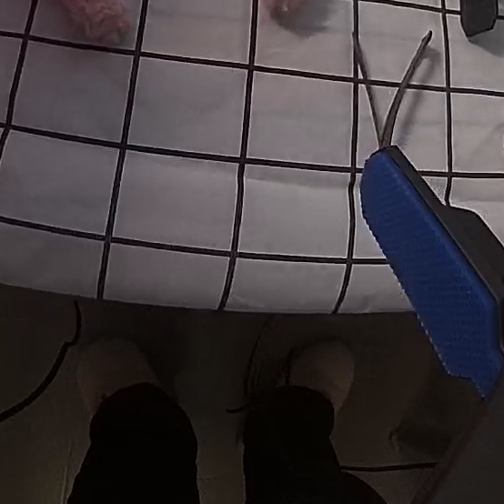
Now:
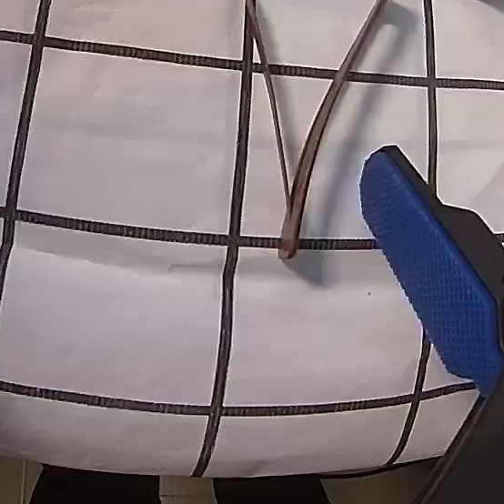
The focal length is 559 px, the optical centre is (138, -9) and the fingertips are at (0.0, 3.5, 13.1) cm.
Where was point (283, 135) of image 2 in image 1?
[376, 115]
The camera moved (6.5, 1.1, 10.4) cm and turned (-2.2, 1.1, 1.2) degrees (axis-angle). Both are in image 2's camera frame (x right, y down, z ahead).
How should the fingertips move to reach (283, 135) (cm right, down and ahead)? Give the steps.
In image 1: (376, 115)
Lens distortion: too large to triangulate
Depth ≈ 11.6 cm
Right of the camera ≈ 3.2 cm
Down from the camera ≈ 3.1 cm
From the fingertips = (right, down, depth) - fingertips = (3.2, 3.1, 11.6) - (0.0, 3.5, 13.1) = (3.2, -0.4, -1.5) cm
Between the fingers? maybe
